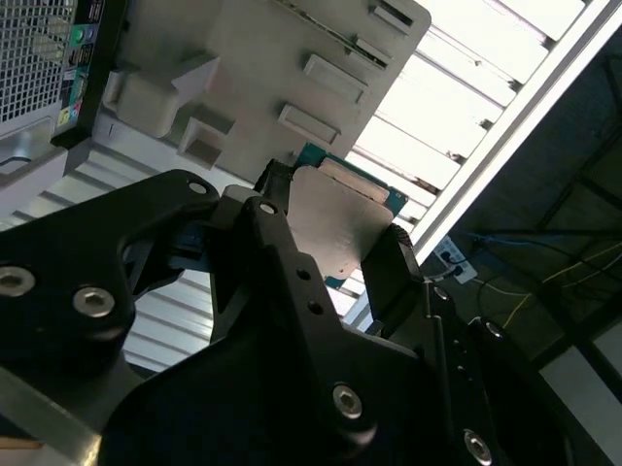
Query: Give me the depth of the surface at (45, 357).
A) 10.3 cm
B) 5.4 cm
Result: B) 5.4 cm
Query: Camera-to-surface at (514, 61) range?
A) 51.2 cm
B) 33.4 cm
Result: B) 33.4 cm
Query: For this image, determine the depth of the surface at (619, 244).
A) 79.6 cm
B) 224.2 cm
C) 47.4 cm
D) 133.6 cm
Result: D) 133.6 cm
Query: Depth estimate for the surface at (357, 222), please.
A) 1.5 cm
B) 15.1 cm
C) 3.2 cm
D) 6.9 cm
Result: B) 15.1 cm
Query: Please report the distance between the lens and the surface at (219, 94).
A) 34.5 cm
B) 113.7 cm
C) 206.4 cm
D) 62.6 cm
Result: A) 34.5 cm
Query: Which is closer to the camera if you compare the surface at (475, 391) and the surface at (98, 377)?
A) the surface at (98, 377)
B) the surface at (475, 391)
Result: A) the surface at (98, 377)
